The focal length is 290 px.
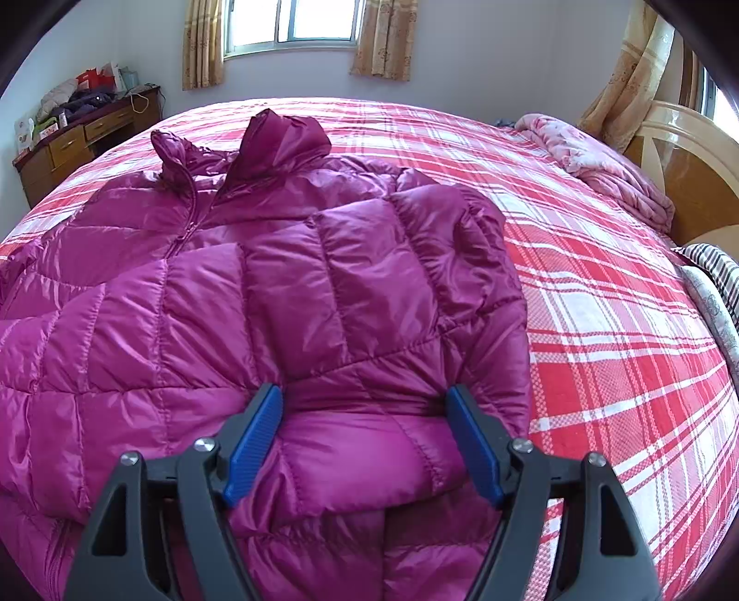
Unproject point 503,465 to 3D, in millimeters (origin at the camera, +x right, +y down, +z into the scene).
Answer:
(39, 41, 63)

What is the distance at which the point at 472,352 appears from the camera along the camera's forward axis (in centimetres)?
11.1

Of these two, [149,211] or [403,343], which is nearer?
[403,343]

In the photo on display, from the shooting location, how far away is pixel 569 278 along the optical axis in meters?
0.20

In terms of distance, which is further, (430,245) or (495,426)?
(430,245)

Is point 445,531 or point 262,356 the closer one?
point 445,531

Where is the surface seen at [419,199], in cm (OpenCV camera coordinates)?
(3.6, -7.0, 16.0)

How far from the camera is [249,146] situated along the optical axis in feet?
0.57

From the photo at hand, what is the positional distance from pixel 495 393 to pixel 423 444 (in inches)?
1.40

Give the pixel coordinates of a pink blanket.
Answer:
[600,170]

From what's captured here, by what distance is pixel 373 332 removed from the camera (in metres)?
0.12

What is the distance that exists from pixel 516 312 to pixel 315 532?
0.12m

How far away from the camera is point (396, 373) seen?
10.8cm

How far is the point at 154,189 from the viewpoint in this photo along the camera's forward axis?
19.8cm

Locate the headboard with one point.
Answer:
[683,170]

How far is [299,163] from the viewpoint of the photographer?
0.691ft

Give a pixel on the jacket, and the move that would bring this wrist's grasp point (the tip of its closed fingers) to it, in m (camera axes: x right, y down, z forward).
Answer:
(276, 277), offset (-0.041, -0.055, 0.002)

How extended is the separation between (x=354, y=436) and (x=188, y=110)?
2.48 m

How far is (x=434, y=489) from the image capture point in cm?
8.4

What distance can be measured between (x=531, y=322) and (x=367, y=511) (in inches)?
5.85
